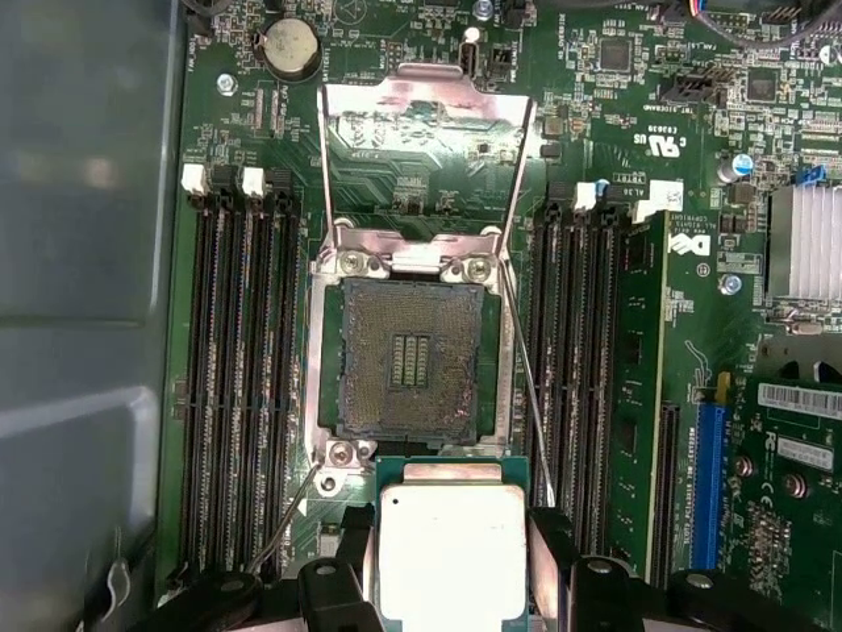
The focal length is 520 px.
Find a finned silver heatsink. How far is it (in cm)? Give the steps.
Position in the image: (805, 236)
Edges: (805, 187), (805, 298)
Span in the image = 298 - 187 = 111 px
Actual span: about 4.0 cm
Depth = focal length * actual span / span in the image = 520 * 4.0 / 111 = 18.7 cm
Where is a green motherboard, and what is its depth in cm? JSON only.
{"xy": [650, 315], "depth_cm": 16.8}
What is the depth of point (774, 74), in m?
0.198
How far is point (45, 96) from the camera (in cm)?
12.6
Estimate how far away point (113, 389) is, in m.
0.162
